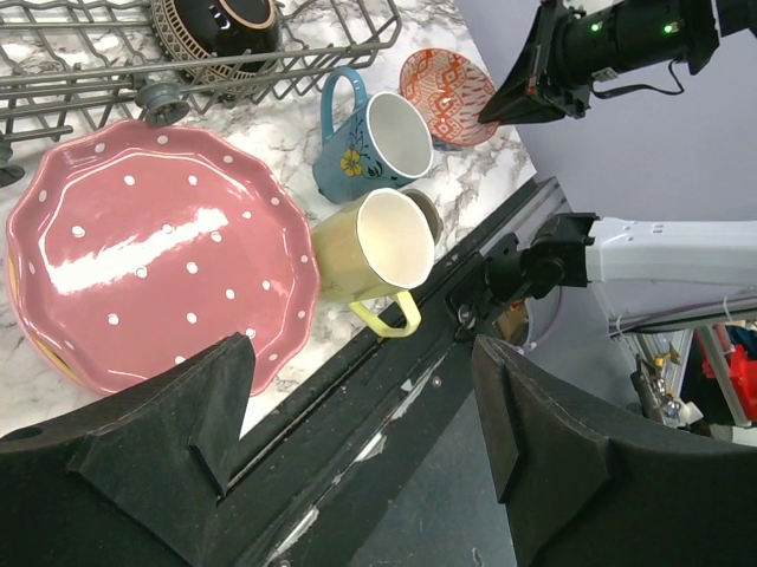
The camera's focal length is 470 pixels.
Question: After a pan to centre the pink dotted plate at [159, 242] that stops halfway, on which side of centre does the pink dotted plate at [159, 242] remain, right or left?
Answer: left

Question: Is the pink dotted plate at [159, 242] lost if only the left half of the frame is kept?
Answer: no

